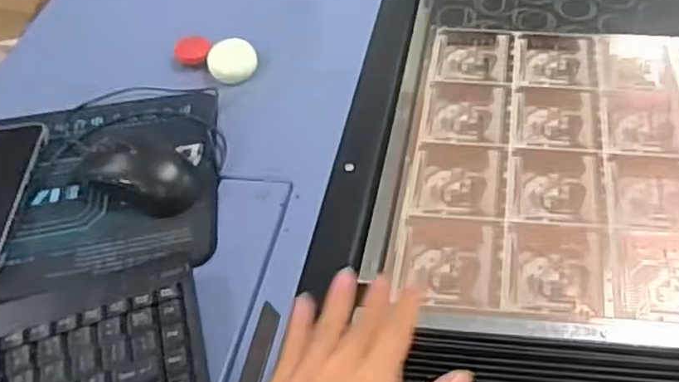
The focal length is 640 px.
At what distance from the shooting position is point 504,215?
1.695 feet

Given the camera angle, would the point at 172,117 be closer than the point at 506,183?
No

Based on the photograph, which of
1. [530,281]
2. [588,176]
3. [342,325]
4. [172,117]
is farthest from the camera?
[172,117]

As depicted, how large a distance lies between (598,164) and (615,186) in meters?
0.027

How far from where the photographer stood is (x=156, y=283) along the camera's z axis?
0.499 meters

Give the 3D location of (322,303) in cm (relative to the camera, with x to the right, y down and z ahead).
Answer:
(-0.8, 7.2, 42.3)

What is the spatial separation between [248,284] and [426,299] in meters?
0.137

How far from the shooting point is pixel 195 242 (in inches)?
21.47

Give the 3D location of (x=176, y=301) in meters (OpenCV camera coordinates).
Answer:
(-0.110, 0.078, 0.483)

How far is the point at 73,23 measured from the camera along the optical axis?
2.534 ft

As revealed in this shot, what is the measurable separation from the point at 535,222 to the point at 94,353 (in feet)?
1.083

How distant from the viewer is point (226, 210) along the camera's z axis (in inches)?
22.16

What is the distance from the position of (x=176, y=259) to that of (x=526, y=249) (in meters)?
0.265

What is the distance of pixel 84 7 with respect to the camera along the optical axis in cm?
78.4

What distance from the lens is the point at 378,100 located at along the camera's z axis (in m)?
0.627

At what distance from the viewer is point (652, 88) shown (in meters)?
0.582

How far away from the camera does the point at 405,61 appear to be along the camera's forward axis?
2.163 ft

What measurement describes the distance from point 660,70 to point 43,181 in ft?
1.874

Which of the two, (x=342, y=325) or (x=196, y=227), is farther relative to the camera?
(x=196, y=227)

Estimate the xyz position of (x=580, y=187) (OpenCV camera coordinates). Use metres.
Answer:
(0.205, -0.003, 0.522)

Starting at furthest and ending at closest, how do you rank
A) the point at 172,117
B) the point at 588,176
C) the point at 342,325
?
the point at 172,117
the point at 588,176
the point at 342,325

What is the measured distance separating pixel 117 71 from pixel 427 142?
0.357m

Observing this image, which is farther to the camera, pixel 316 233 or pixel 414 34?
pixel 414 34
